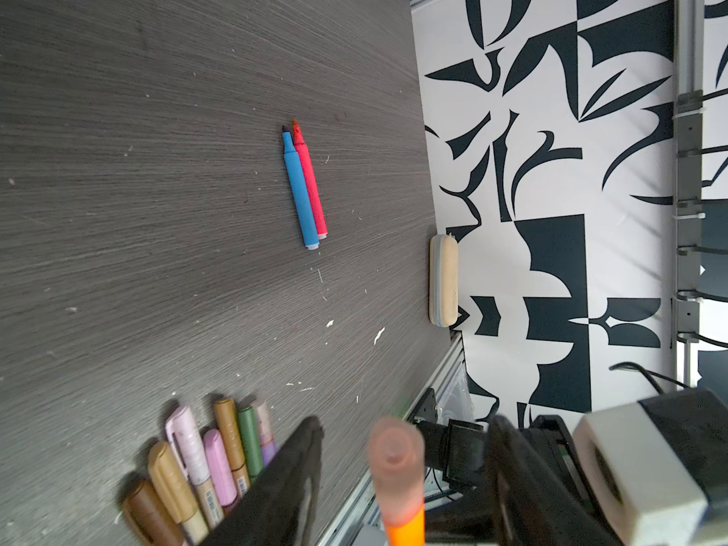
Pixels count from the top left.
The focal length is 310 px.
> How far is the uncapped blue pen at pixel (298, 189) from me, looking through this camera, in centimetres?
~33 cm
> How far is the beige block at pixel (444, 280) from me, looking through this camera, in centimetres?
~60 cm
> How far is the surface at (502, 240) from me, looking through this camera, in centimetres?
~66 cm
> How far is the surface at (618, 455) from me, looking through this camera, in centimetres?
~9 cm
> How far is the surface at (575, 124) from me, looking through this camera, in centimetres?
~53 cm
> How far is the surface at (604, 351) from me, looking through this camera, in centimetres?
~59 cm
